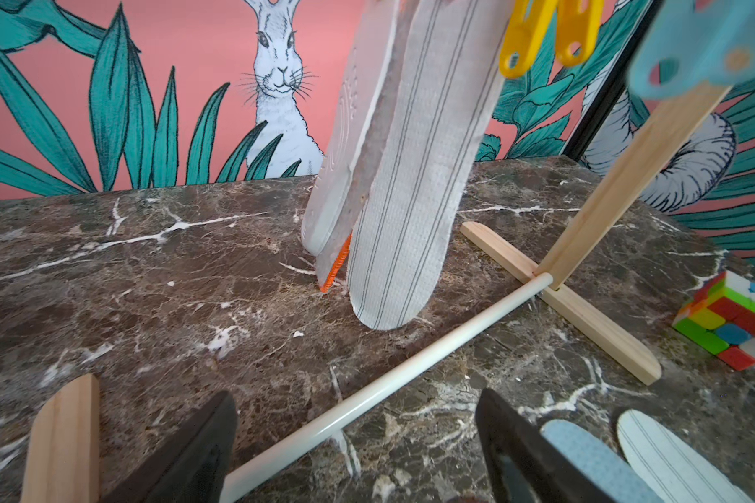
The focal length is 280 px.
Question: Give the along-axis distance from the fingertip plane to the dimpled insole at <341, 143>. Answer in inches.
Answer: It's 6.5 in.

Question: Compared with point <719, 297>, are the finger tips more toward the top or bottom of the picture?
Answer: The finger tips are nearer the bottom of the picture than point <719, 297>.

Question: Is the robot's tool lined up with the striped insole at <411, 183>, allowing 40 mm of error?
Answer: No

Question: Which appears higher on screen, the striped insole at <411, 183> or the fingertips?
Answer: The striped insole at <411, 183> is higher in the camera image.

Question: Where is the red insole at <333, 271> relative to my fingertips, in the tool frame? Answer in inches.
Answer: It's 0.7 in to the left, 1.9 in down and 6.1 in forward.

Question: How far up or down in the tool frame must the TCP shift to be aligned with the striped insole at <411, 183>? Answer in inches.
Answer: The gripper should go 1.7 in up.

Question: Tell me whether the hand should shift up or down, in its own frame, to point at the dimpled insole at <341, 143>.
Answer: Shift up.

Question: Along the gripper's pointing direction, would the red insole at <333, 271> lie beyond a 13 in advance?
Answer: No

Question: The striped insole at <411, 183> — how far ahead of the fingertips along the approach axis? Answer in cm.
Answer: Something like 9.6 cm.

